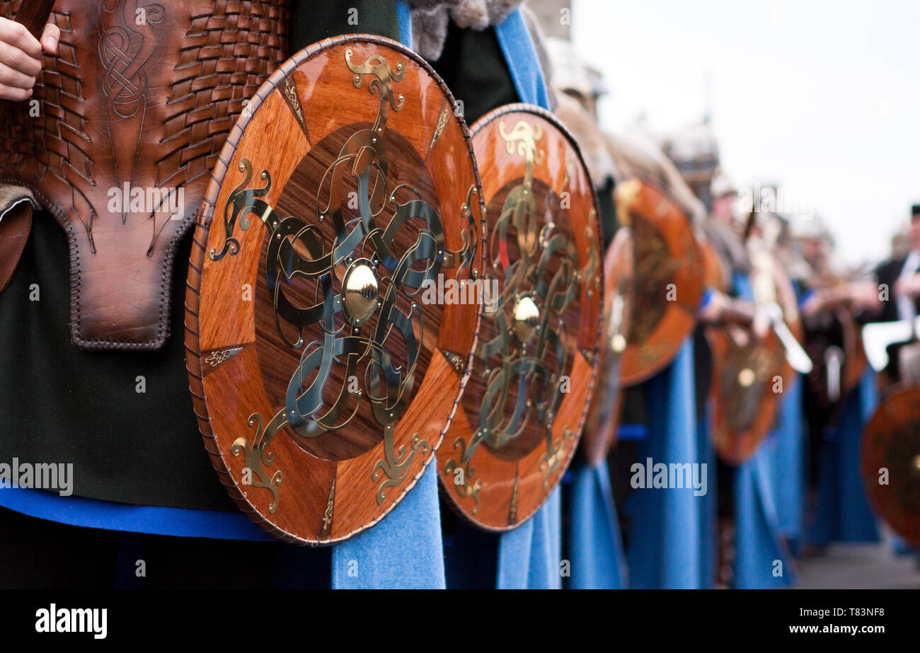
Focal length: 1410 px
Find the distance between the round wooden shield located at [333, 290] and the camera. I need it in m. A rough figure will do. Return JSON.
Answer: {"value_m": 1.9}
